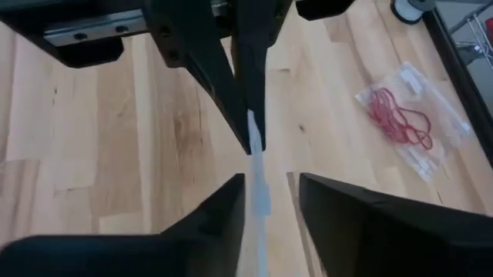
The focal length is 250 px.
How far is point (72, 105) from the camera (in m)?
0.293
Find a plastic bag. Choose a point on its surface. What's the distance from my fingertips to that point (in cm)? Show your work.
Where the fingertips would meet: at (272, 182), depth ≈ 10.9 cm
Plastic bag: at (420, 123), depth ≈ 40.2 cm
Forward = object depth - fingertip depth = 40.2 - 10.9 = 29.3 cm
Right of the fingertips ≈ 26.9 cm
Down from the fingertips ≈ -4.6 cm
Total distance = √(forward² + right² + down²) = √(29.3² + 26.9² + (-4.6)²) = 40.0 cm
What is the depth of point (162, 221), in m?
0.276
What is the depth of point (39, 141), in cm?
27.4
